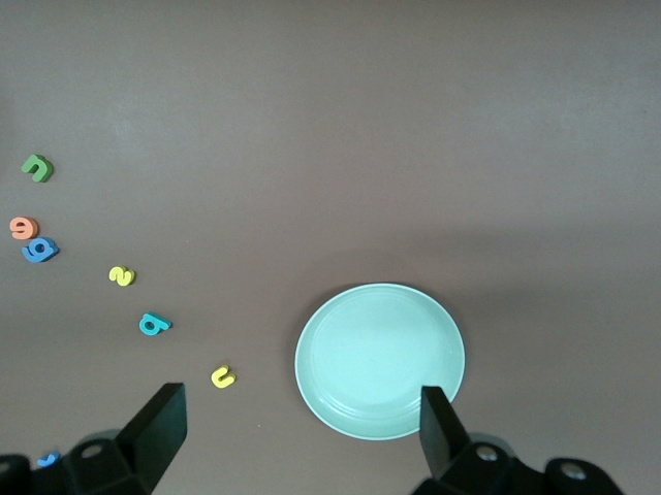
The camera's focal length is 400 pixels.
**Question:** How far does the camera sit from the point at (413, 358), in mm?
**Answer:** 484 millimeters

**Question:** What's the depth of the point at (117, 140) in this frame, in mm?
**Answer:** 436 millimeters

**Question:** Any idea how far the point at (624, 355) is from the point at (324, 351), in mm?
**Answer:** 371 millimeters

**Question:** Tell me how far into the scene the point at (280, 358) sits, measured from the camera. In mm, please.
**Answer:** 488 millimeters

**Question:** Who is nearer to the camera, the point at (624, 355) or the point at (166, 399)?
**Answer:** the point at (166, 399)

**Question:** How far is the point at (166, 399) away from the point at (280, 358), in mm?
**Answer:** 364 millimeters

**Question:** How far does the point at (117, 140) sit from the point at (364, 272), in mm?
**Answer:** 312 millimeters

